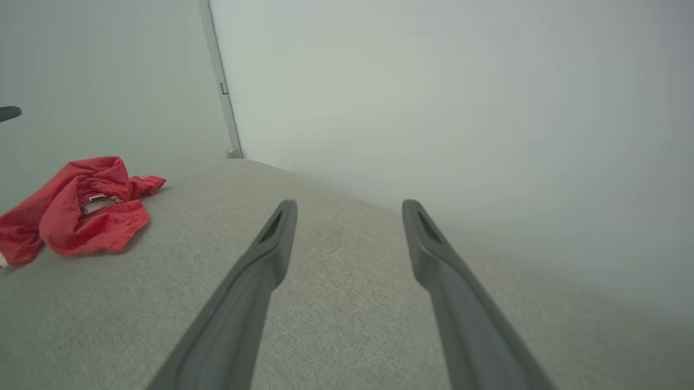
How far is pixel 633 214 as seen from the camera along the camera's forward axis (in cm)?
36.4

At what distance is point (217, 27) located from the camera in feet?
2.585

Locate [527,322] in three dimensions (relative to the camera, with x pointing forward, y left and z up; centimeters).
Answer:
(24.4, -17.3, -12.4)

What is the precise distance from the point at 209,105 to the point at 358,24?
1.872ft

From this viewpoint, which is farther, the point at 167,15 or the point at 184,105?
the point at 184,105

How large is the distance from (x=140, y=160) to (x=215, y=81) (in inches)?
12.92

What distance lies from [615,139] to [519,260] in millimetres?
254

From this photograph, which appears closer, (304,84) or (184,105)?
(304,84)

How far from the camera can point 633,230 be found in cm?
37.0

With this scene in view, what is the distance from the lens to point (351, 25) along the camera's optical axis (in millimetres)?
525

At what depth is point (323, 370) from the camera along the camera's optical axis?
0.669 feet

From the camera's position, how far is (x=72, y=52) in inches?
21.77

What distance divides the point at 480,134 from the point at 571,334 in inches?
12.63

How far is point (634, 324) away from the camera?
248mm

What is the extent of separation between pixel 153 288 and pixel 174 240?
0.255ft

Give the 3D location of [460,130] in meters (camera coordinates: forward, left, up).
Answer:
(0.474, -0.206, 0.110)

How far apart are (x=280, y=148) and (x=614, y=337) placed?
31.35 inches

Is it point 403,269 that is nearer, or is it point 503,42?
point 403,269

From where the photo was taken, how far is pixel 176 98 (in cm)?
76.0

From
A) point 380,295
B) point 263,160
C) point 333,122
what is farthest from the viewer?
point 263,160

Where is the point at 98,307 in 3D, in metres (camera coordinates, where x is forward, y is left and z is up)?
(0.253, 0.249, -0.117)

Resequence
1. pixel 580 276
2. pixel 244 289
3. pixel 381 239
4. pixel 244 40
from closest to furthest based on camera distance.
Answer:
pixel 244 289 → pixel 381 239 → pixel 580 276 → pixel 244 40

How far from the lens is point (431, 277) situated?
0.079 metres
